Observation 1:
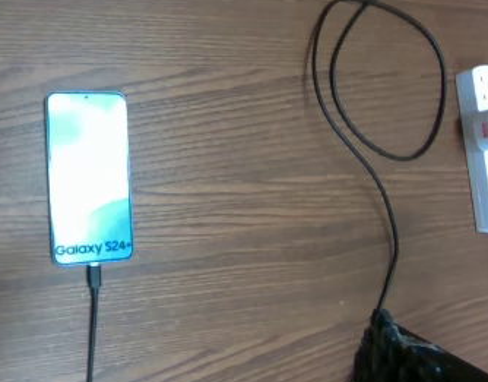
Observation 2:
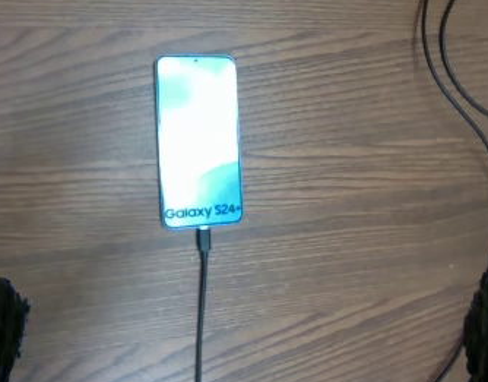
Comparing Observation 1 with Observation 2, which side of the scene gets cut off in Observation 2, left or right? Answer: Right
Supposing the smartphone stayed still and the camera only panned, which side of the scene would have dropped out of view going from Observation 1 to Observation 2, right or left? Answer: Right
